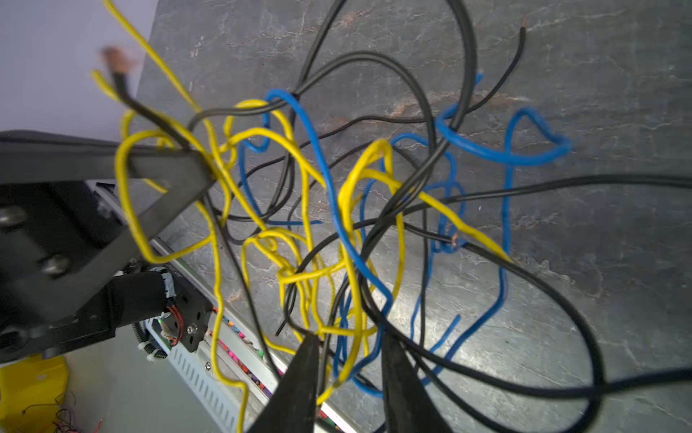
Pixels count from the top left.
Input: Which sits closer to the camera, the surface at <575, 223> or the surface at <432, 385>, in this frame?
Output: surface at <575, 223>
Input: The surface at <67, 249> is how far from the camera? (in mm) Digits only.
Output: 100
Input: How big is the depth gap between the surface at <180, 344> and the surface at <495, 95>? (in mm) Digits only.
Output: 161
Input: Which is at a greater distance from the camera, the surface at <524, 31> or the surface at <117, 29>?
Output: surface at <117, 29>
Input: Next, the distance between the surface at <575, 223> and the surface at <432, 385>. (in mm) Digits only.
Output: 158
